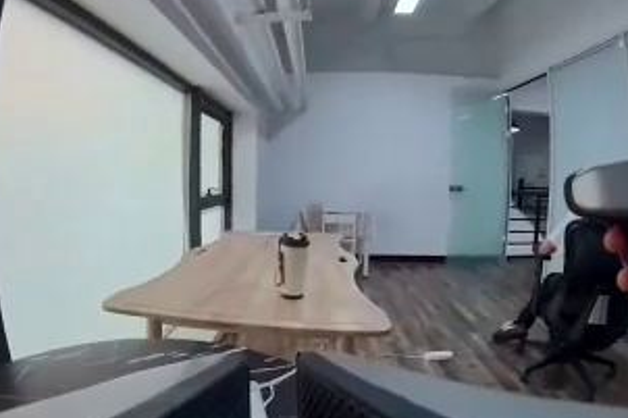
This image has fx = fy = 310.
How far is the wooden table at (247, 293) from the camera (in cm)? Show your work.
Real size ≈ 75.8 cm
Edge pixels: (121, 290), (367, 296)
Size in pixels = √((367 − 121)² + (296 − 290)²) = 246 px
Depth = focal length × real size / size in pixels = 310 × 75.8 / 246 = 95.5 cm
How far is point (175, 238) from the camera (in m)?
2.095
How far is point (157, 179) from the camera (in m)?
1.830
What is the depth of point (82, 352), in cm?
57.6
